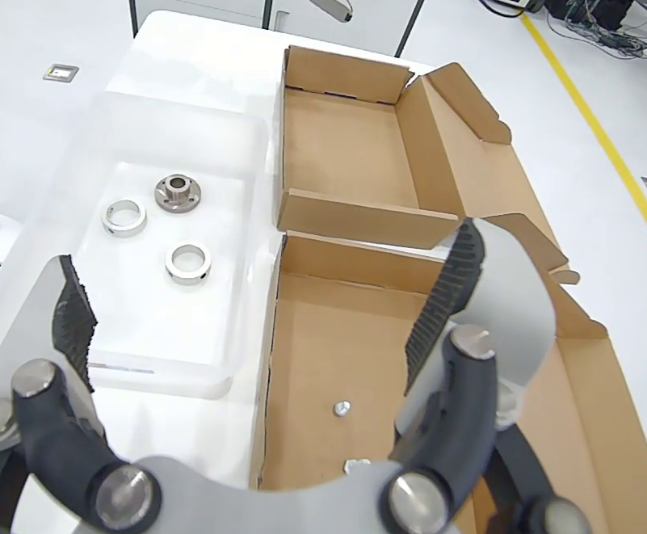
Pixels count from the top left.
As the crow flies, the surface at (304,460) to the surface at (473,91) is 25.0 in.
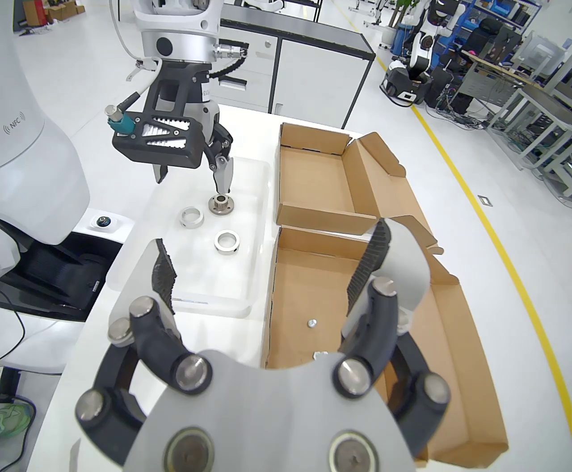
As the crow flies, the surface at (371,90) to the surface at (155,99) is 147.2 in.
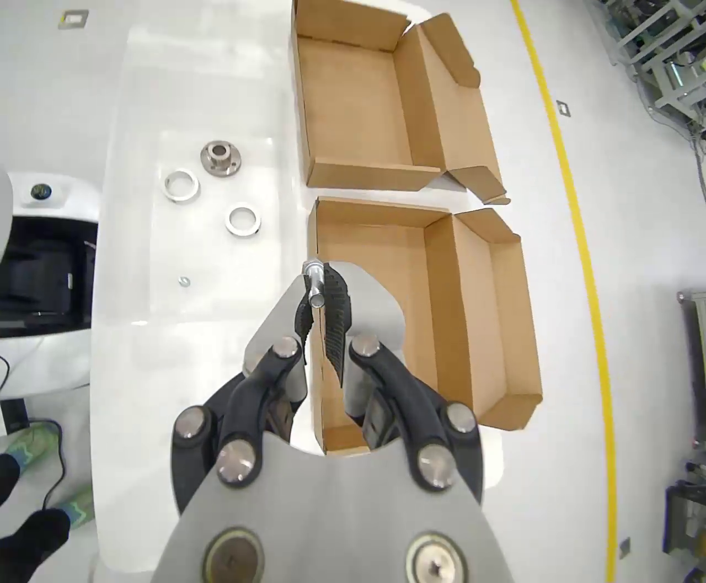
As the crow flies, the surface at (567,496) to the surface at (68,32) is 134.2 in.
